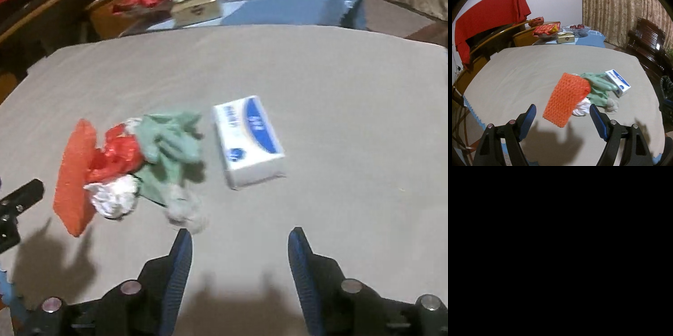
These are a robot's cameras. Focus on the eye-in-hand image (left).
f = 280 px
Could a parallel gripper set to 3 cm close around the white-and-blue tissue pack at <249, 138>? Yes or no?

No.

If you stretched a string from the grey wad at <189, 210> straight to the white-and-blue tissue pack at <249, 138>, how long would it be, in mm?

Best guess: 94 mm.

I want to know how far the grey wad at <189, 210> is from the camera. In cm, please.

Roughly 25.4 cm from the viewpoint.

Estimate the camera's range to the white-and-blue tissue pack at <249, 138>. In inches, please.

I'd estimate 11.0 in.

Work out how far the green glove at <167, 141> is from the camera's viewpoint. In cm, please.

The green glove at <167, 141> sits about 27.9 cm away.

